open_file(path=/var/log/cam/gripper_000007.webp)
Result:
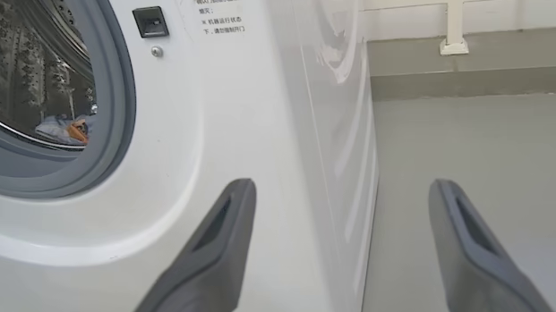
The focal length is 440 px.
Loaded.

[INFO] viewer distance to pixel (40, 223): 51 centimeters
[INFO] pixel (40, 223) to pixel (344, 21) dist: 40 centimeters
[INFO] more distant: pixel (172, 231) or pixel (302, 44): Pixel (172, 231)
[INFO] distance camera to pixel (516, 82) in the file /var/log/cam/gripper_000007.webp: 97 centimeters
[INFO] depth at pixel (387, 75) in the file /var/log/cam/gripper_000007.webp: 104 centimeters
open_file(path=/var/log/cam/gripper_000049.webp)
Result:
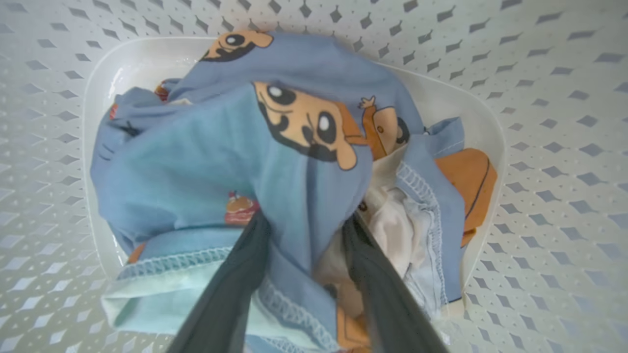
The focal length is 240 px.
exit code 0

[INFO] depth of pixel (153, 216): 10 centimeters
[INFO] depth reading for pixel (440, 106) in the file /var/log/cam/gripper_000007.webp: 104 centimeters
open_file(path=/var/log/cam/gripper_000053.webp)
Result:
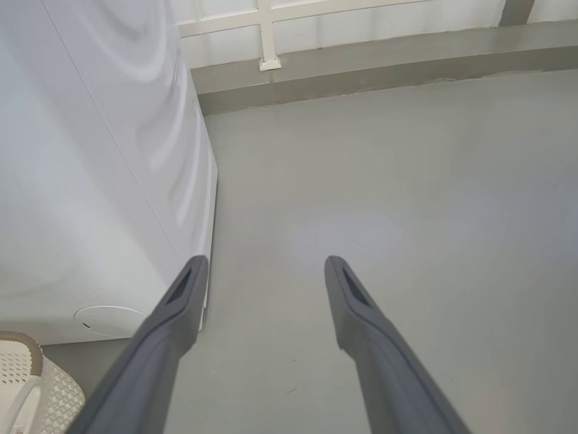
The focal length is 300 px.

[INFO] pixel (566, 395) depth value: 36 centimeters
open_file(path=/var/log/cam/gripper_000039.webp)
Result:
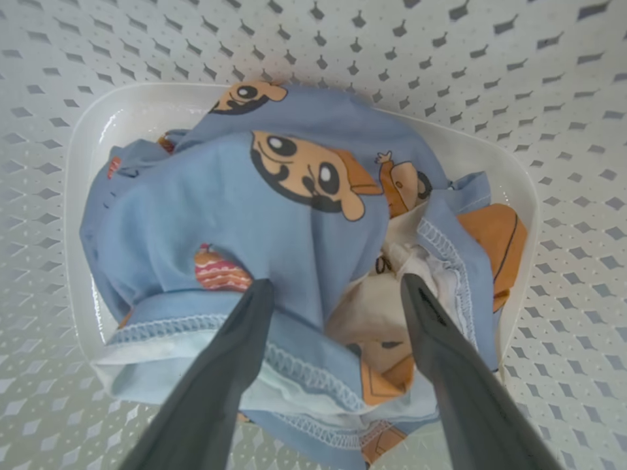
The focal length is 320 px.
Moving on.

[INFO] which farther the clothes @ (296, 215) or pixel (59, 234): Pixel (59, 234)
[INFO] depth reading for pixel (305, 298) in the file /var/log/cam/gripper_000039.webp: 10 centimeters
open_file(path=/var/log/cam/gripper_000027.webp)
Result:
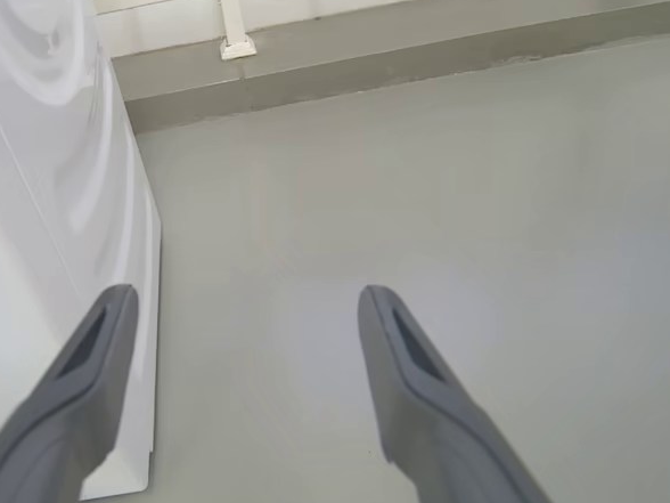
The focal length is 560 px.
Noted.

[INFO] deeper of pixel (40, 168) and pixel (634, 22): Pixel (634, 22)
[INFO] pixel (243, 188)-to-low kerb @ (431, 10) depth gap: 31 centimeters
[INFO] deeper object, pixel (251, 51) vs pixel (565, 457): Pixel (251, 51)
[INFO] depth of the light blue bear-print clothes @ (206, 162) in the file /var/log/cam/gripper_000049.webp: 9 centimeters
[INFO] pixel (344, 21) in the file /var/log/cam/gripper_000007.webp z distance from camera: 50 centimeters
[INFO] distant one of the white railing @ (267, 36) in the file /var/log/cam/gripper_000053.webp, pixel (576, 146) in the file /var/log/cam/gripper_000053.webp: The white railing @ (267, 36) in the file /var/log/cam/gripper_000053.webp
